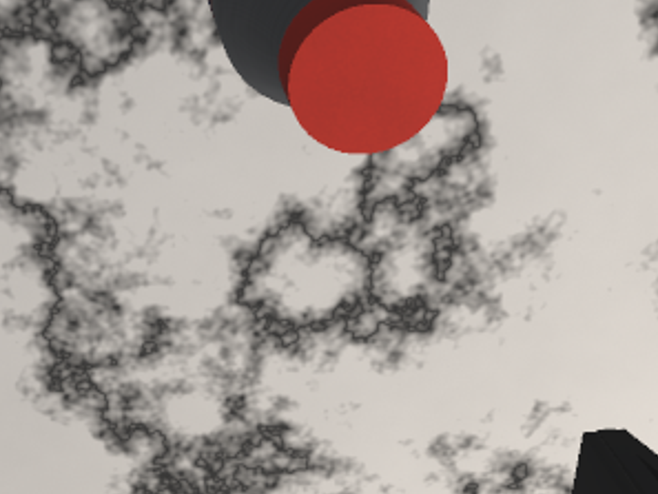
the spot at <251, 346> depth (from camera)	0.421 m
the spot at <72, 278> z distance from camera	0.395 m
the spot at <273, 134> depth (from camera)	0.383 m
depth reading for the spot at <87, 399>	0.420 m
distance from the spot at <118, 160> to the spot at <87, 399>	0.098 m
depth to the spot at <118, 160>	0.377 m
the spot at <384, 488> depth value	0.464 m
